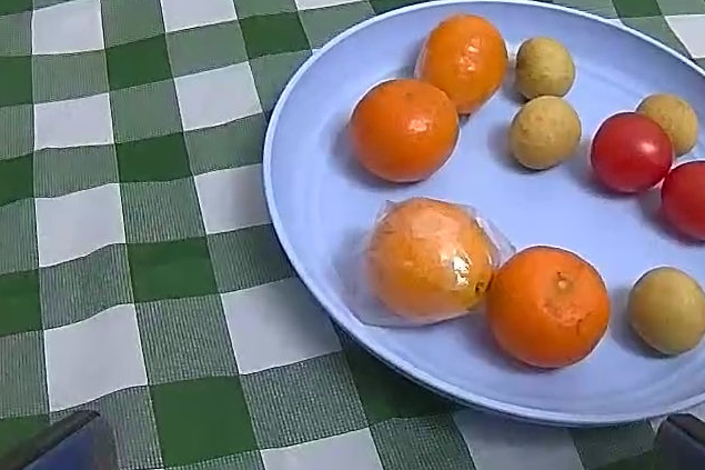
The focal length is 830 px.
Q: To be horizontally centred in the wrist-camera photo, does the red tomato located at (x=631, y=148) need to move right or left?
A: left
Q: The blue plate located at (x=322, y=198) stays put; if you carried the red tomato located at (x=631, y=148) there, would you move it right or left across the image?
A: left
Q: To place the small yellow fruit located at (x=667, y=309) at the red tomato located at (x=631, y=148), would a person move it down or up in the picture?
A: up
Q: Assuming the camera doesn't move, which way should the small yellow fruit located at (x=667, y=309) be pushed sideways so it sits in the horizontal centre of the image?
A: left
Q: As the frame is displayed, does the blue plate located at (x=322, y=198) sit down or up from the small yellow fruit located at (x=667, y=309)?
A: up
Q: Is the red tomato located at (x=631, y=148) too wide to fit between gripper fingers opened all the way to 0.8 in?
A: yes
